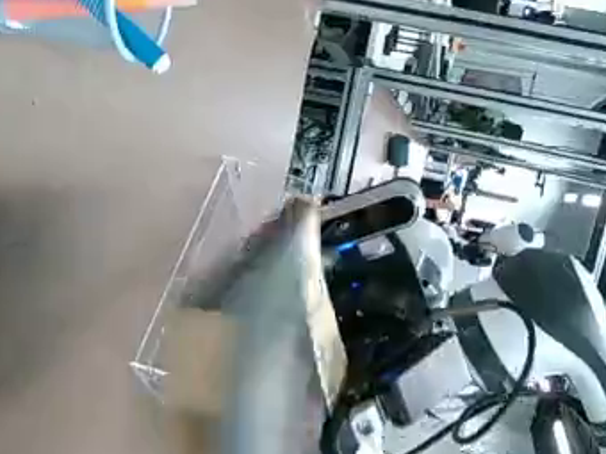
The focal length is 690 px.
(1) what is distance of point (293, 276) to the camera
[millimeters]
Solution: 279
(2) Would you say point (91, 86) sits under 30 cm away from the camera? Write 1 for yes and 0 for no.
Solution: 0
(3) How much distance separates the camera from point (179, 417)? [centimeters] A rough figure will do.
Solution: 26
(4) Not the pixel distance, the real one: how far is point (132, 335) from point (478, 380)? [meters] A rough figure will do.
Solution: 0.47
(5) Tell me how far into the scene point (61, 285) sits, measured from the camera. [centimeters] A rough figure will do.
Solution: 64
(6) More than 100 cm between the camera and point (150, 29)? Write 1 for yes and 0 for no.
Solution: 0
